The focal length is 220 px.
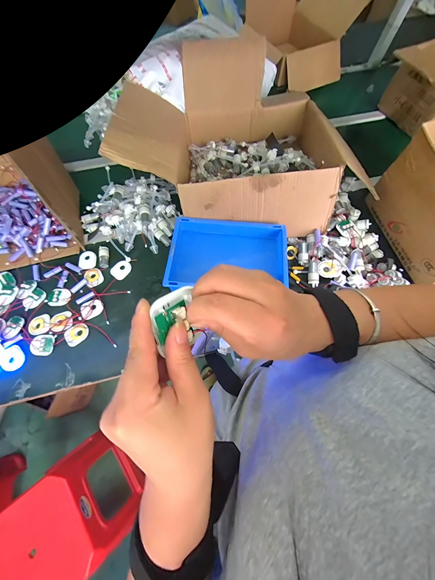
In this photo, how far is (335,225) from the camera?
0.677m

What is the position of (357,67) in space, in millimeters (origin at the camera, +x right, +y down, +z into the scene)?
(776, -1242, 1205)

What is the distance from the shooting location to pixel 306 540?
0.127 meters

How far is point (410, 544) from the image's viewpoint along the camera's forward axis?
0.110 meters

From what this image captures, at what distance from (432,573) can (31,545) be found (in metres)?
1.094

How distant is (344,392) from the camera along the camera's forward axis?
178 mm

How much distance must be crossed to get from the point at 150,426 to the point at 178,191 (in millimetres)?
568

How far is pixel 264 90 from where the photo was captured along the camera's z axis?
93.1 centimetres

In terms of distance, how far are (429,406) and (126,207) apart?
763mm

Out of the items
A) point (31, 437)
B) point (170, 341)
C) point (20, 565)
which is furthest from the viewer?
point (31, 437)

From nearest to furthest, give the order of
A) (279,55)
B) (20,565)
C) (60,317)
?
1. (60,317)
2. (20,565)
3. (279,55)

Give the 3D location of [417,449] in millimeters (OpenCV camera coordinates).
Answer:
(112, 89, 131)

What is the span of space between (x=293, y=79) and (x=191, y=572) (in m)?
1.756

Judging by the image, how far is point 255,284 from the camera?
0.477ft

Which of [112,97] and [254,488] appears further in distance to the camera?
[112,97]

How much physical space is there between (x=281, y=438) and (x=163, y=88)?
96.3 cm

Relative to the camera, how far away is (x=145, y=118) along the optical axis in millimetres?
614

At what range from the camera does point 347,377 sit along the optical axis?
18.3cm

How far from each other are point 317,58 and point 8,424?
248.5 centimetres

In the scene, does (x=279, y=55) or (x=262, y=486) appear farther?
(x=279, y=55)

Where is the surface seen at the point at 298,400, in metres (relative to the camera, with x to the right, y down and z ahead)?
(0.071, 0.097, 0.201)

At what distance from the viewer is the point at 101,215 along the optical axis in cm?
69.5

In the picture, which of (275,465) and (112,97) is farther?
(112,97)
